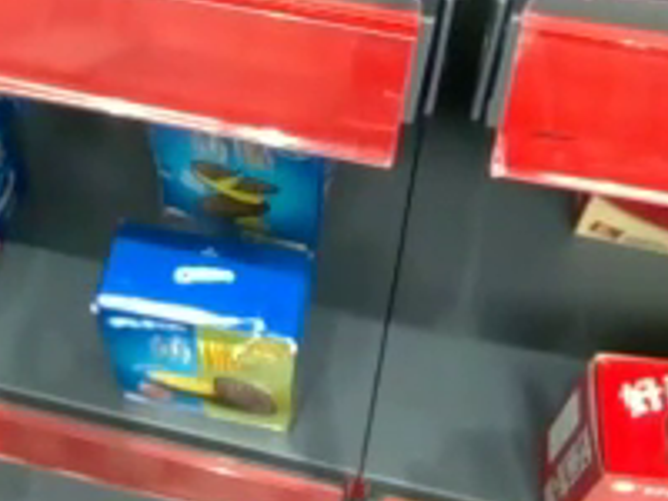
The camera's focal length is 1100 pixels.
<question>Find the depth of point (392, 435). Answer in centimeters. Digits only.</question>
<answer>62.4</answer>
<question>How far is point (452, 425) to point (21, 235)? Answer in centimeters. Digits only.</question>
<answer>27.1</answer>
<question>Could you estimate how far point (275, 412) is from the camera? Answer in centimeters. Digits only.</question>
<answer>59.2</answer>
